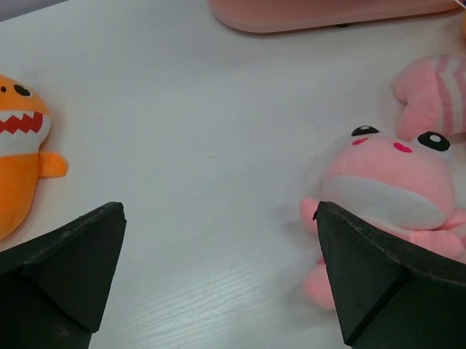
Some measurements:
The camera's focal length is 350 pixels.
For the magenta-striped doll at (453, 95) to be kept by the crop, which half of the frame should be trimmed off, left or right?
Left.

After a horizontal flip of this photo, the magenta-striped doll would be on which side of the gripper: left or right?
Left.

